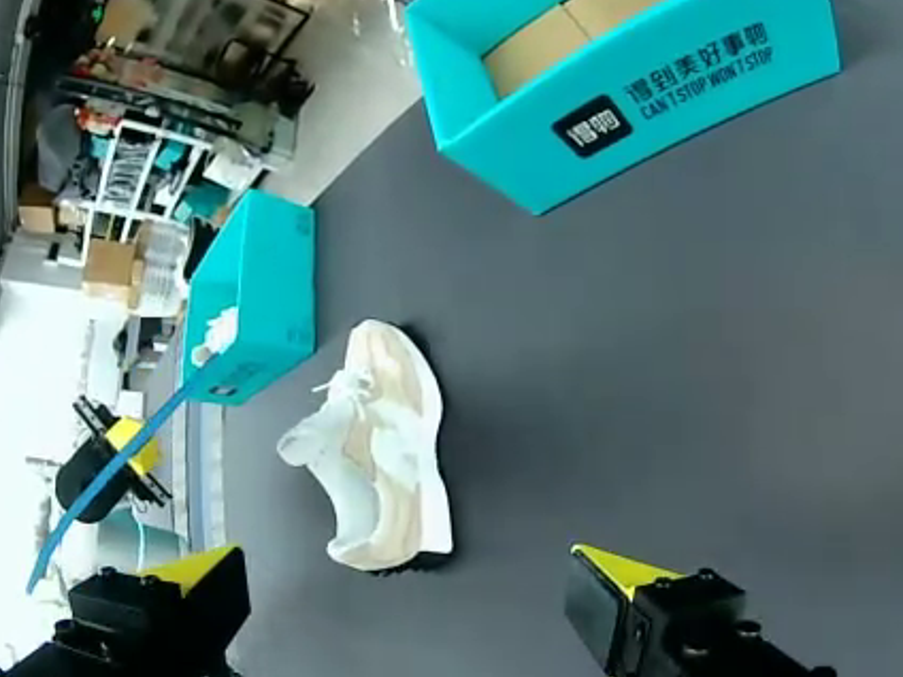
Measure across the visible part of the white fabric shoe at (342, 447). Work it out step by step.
True span ≈ 16.2 cm
Endpoints: (280, 452), (435, 441)
Apparent span = √((435 − 280)² + (452 − 441)²) = 155 px
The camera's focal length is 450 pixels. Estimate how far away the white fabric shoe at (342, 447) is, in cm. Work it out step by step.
Distance = focal length × true span / apparent span = 450 × 16.2 / 155 = 47.0 cm
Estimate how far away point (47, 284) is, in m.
3.701
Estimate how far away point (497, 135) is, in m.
0.307
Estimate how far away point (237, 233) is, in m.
0.815
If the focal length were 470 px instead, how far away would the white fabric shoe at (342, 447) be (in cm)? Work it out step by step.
Distance = focal length × true span / apparent span = 470 × 16.2 / 155 = 49.1 cm
